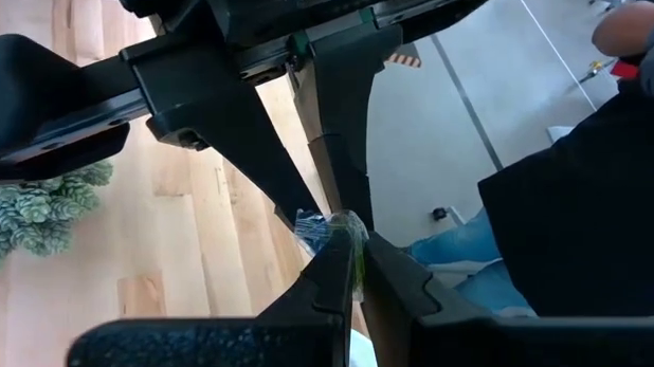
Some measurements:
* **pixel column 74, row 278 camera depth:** 13.4 inches
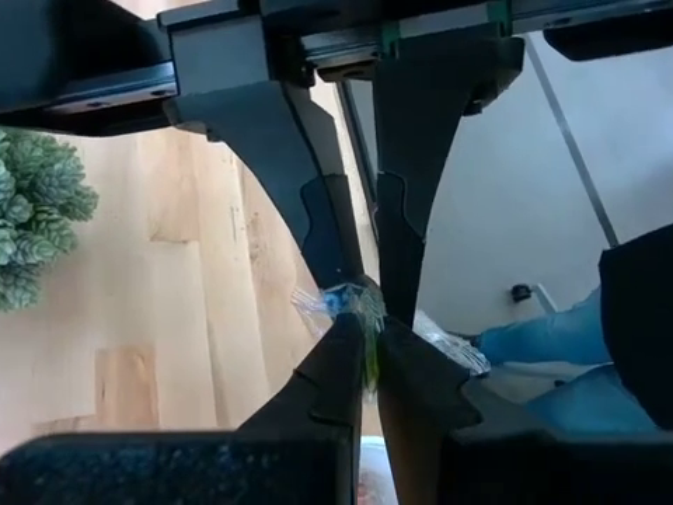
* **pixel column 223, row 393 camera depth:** 14.6 inches
